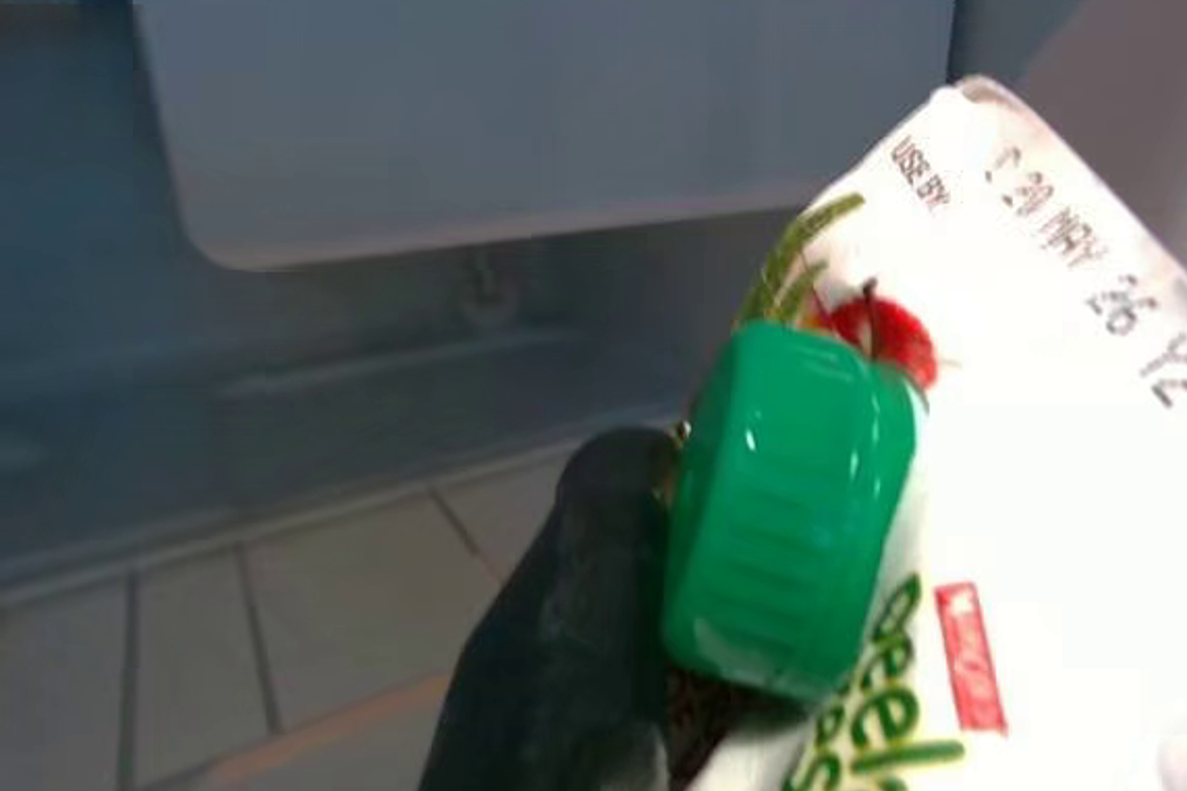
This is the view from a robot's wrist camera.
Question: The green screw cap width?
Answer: 1.7 centimeters

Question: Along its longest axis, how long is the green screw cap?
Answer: 2.7 centimeters

